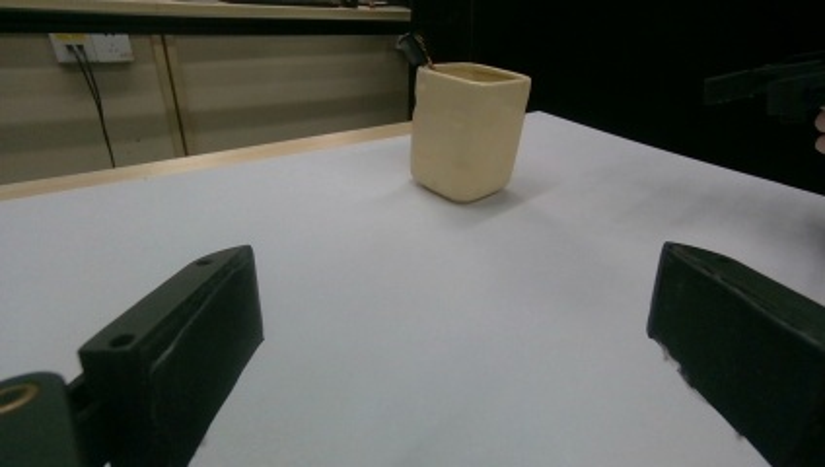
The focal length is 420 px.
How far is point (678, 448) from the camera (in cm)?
19.2
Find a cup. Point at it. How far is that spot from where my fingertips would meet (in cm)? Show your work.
Where the fingertips would meet: at (451, 258), depth: about 11.2 cm
Cup: at (469, 127), depth: about 34.8 cm
Forward = object depth - fingertip depth = 34.8 - 11.2 = 23.6 cm
Right of the fingertips: about 3.8 cm
Down from the fingertips: about -9.4 cm
Total distance = sqrt(forward^2 + right^2 + down^2) = sqrt(23.6^2 + 3.8^2 + (-9.4)^2) = 25.7 cm
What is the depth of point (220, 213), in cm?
34.2
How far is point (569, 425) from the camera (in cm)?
19.8
